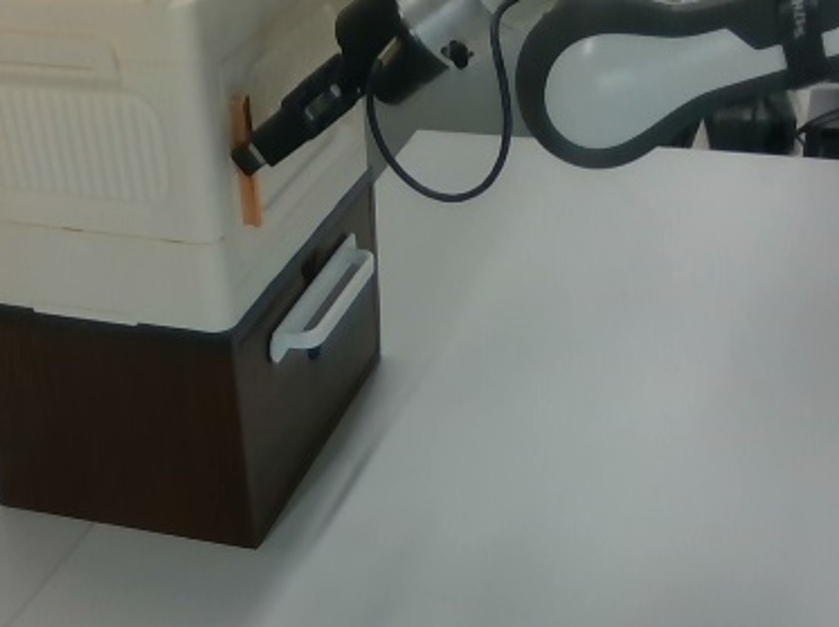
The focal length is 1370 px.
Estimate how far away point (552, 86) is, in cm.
80.8
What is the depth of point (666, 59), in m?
0.787
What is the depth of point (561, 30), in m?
0.805
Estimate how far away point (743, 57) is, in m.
0.781
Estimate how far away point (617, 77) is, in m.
0.793
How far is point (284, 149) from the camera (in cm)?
97.0
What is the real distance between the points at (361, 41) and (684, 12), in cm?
23.2
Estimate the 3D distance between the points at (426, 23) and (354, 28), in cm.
5.8
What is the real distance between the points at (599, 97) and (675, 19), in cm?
5.9
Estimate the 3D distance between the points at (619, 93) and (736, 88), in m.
0.067
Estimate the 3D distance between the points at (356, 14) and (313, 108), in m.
0.068
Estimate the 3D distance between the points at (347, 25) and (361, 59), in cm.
2.6
